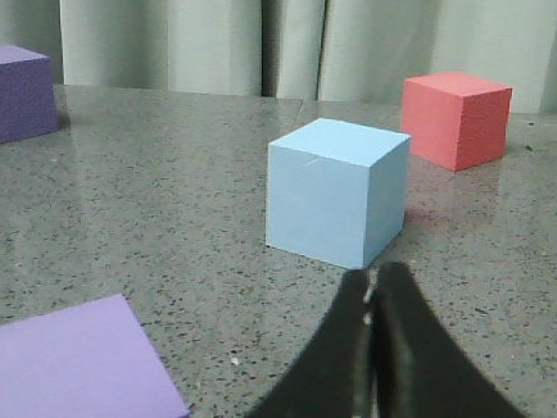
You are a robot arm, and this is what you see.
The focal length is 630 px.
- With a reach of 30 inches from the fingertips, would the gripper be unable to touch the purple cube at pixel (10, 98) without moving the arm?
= No.
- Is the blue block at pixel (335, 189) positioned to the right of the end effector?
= No.
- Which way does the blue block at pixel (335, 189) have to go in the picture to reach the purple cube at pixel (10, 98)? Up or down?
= up
